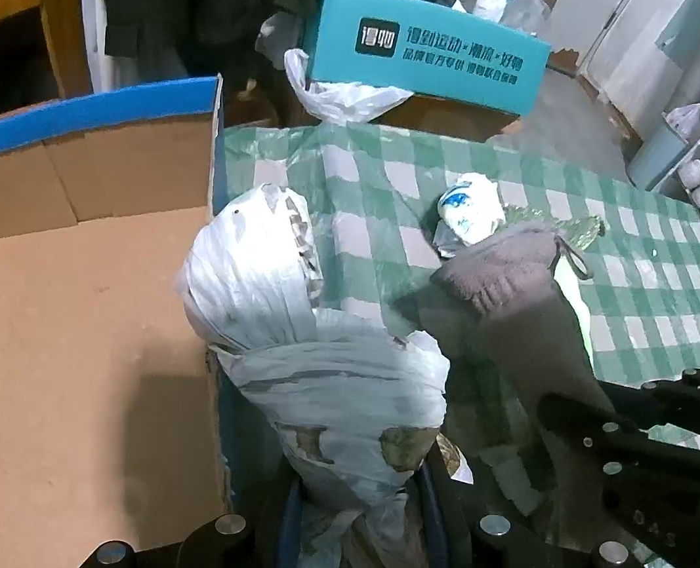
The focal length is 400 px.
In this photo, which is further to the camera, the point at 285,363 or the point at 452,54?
the point at 452,54

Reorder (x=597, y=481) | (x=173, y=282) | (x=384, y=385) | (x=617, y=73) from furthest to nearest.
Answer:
1. (x=617, y=73)
2. (x=173, y=282)
3. (x=597, y=481)
4. (x=384, y=385)

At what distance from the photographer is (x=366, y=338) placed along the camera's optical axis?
0.10m

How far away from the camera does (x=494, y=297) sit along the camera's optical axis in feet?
0.61

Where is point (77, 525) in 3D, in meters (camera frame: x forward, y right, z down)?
(0.162, -0.162, 0.132)

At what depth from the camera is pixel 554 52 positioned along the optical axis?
1.48m

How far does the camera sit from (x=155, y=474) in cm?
19.1

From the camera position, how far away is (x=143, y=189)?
10.27 inches

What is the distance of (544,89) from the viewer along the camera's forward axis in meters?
1.38

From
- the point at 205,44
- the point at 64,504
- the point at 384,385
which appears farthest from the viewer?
the point at 205,44

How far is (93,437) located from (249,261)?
18.5 centimetres

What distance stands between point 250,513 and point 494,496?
19.3cm

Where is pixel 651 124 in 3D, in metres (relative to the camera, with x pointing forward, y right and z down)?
(1.283, 1.279, -0.755)

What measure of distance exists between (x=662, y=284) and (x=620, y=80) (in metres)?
1.61

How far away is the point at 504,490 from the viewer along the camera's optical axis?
8.49 inches

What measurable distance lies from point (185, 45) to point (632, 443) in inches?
34.78

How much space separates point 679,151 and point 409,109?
1080 mm

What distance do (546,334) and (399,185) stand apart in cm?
19.1

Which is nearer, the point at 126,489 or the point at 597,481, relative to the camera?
the point at 597,481

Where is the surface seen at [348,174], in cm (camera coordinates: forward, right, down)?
(30.8, -0.2, -8.6)

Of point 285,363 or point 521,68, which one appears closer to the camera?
point 285,363

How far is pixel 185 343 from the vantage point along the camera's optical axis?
236mm

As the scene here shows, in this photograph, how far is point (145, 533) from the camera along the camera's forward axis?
0.17m
